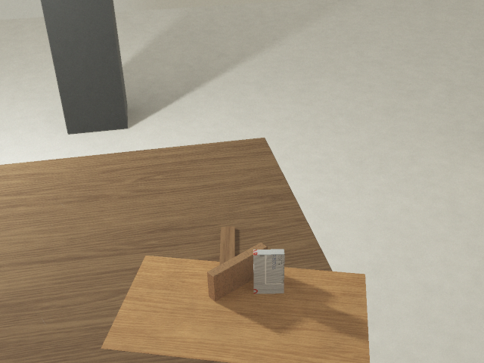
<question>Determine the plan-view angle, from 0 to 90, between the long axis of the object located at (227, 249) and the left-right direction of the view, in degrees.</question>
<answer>89</answer>
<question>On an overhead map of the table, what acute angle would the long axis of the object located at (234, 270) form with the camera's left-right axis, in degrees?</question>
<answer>40</answer>
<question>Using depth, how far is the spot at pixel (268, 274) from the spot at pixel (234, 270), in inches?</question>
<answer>2.1</answer>
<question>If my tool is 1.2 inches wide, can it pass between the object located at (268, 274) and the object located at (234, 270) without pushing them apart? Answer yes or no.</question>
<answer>No</answer>
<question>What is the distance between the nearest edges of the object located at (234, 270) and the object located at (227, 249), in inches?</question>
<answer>0.6</answer>
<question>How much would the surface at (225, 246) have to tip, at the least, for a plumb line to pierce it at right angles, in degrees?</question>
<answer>0</answer>
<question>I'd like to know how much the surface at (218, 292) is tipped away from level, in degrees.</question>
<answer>90</answer>
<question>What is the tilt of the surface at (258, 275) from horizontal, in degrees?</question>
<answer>90</answer>
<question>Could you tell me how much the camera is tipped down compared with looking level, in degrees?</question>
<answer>31</answer>
